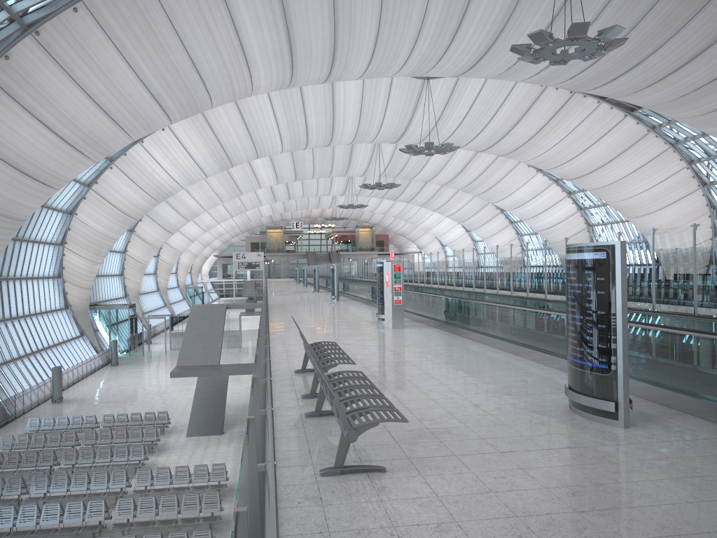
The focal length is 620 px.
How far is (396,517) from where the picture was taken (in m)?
4.12

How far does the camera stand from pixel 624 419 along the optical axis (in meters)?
6.22

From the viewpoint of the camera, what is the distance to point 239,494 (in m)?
1.77

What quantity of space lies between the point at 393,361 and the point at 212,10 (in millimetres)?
18338

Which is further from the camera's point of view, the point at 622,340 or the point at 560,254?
the point at 560,254

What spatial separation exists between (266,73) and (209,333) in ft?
39.9

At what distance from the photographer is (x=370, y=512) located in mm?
4214

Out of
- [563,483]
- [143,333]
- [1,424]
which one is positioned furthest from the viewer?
[143,333]

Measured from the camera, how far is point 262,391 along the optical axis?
17.5ft

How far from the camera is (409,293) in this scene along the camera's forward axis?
799 inches

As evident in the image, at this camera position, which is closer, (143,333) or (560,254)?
(560,254)

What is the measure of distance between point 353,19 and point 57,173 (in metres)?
14.7

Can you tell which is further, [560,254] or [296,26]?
[296,26]

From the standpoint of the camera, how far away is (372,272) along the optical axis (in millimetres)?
36491

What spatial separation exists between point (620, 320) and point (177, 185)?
43593 mm

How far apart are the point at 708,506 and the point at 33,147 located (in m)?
27.2

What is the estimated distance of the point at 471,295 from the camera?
59.1 feet

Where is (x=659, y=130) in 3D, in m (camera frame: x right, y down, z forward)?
(21.80, -10.00, 44.90)

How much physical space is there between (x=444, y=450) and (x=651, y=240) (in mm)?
6273

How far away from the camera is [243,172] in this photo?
6124 centimetres

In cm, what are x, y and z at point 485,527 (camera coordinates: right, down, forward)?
(80, 164, 393)

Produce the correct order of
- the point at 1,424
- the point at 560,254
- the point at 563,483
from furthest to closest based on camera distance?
the point at 1,424 → the point at 560,254 → the point at 563,483

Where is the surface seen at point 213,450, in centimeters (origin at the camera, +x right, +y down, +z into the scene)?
(-540, 672, 2307)
